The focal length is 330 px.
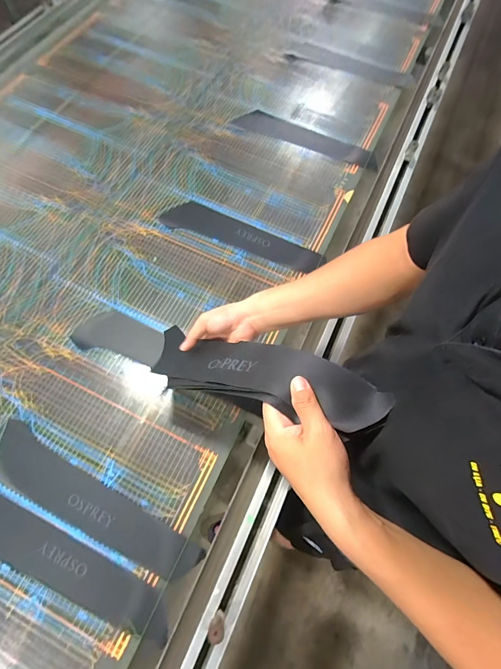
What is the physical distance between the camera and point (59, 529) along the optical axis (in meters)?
0.559

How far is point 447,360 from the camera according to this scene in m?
0.258

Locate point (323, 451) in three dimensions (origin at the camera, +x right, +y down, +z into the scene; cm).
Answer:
(6.8, 11.0, 30.6)

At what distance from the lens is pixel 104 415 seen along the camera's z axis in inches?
25.08

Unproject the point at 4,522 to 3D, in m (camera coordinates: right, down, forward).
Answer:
(-0.429, 0.328, 0.561)

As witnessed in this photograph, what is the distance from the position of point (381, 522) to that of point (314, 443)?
0.095 m

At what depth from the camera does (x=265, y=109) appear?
105.2 cm

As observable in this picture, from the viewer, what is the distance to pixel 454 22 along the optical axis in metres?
1.355

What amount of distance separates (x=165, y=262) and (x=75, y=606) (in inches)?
26.29

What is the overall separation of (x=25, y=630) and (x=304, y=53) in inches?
69.26

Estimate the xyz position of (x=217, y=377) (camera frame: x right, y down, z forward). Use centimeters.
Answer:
(-4.3, 5.7, 42.9)

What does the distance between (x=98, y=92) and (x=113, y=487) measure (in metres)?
1.140

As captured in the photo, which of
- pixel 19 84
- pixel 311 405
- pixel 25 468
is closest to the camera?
pixel 311 405

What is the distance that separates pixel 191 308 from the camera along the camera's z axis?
729 mm

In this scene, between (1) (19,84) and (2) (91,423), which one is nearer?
(2) (91,423)

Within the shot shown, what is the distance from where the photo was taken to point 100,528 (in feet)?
1.841

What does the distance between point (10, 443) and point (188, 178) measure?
738 millimetres

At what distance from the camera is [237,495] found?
0.601m

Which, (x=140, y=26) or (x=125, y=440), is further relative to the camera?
(x=140, y=26)

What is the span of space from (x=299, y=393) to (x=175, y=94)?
111.7 centimetres

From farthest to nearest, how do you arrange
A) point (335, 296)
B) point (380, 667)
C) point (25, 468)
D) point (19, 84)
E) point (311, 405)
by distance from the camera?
point (380, 667) → point (19, 84) → point (25, 468) → point (335, 296) → point (311, 405)

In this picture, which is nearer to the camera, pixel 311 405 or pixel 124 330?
pixel 311 405

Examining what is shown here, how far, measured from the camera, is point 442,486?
0.250m
